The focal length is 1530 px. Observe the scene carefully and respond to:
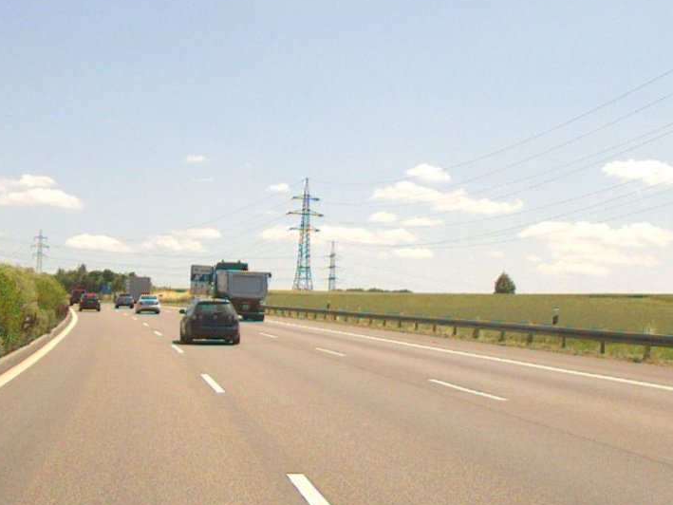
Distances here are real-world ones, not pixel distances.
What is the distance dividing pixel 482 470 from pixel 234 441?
3.37 m

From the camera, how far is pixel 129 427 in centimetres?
1766

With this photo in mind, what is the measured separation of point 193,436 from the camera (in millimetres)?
16874

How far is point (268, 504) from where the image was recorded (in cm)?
1140

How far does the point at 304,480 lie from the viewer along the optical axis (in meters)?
13.1

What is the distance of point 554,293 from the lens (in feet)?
168

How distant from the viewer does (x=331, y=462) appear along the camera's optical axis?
14.3m

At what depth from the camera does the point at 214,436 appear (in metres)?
16.9

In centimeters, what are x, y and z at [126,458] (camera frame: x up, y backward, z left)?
(-186, -1444, 200)

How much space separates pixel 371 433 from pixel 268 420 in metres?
2.11

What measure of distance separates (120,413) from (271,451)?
207 inches

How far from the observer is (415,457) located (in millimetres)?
14798

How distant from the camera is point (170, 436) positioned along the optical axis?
16774mm

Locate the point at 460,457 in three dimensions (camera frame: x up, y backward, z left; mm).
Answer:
(-1882, -14846, -1189)

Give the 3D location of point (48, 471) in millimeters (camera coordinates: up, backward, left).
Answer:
(-1822, -13184, 2503)

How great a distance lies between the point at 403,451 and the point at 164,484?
3.69m
